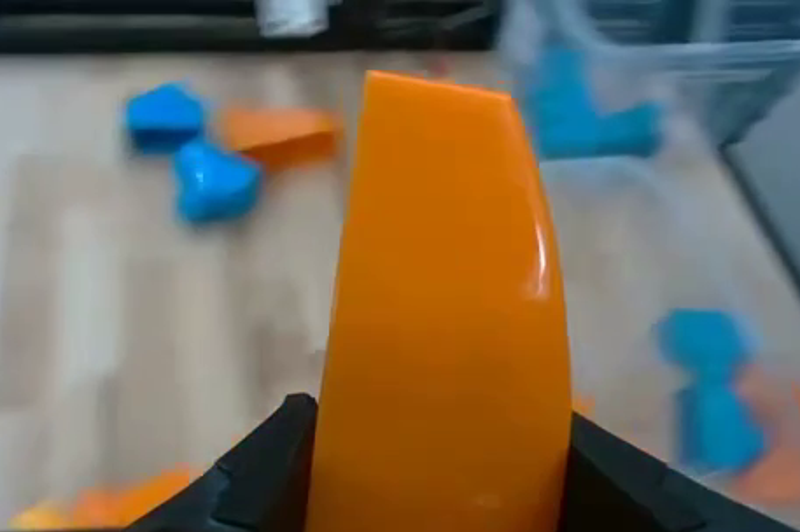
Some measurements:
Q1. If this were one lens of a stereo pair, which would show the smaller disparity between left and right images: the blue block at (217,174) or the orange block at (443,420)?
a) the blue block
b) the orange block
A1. a) the blue block

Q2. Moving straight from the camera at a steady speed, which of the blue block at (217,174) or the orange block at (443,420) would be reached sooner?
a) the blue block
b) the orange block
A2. b) the orange block

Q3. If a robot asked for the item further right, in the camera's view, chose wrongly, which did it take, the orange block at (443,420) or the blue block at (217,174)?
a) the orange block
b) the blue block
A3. b) the blue block

